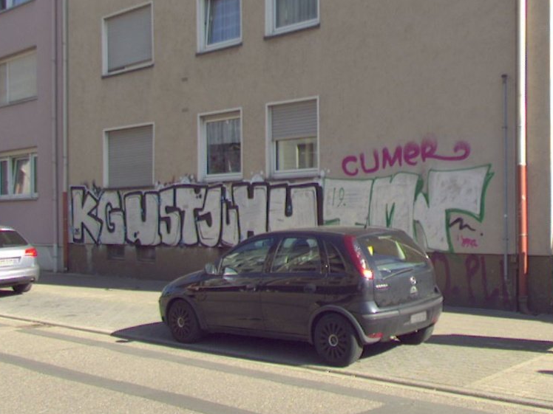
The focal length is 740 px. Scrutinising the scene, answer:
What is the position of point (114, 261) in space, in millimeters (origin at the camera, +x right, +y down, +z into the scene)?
(-4011, 1327, 18589)

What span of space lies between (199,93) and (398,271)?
9366mm

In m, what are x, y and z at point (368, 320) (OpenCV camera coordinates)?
(0.93, 1.11, 7.37)

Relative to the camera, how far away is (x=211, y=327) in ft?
29.3

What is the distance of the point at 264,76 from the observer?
14.6 m

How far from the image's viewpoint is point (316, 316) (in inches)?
308

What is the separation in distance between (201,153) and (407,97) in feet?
17.8

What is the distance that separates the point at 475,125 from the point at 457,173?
0.77m

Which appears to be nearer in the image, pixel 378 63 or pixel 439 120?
pixel 439 120

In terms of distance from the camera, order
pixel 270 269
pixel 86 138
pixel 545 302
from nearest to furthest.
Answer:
pixel 270 269, pixel 545 302, pixel 86 138

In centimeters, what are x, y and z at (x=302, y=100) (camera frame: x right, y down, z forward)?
(49, -196, 1398)

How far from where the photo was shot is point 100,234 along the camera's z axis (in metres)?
18.8

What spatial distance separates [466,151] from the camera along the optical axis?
11.5 meters

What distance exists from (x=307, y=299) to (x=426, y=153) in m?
5.04

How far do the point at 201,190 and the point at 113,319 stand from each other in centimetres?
485

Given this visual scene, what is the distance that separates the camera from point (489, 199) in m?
11.2

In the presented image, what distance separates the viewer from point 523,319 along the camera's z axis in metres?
10.1

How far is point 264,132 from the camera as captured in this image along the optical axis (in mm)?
14608

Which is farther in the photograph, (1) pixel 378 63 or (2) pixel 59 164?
(2) pixel 59 164

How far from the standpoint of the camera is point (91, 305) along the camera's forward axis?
13.5 metres

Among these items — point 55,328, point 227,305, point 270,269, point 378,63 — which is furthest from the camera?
point 378,63

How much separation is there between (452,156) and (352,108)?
7.38 feet

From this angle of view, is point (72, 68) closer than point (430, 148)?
No
